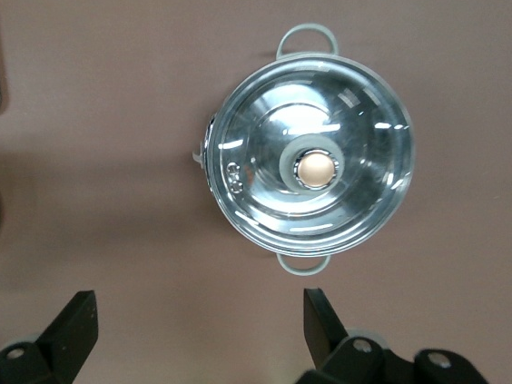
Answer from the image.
width of the pot at pixel (x=307, y=154)? Reply in plain English.
Answer:
9.7 inches or so.
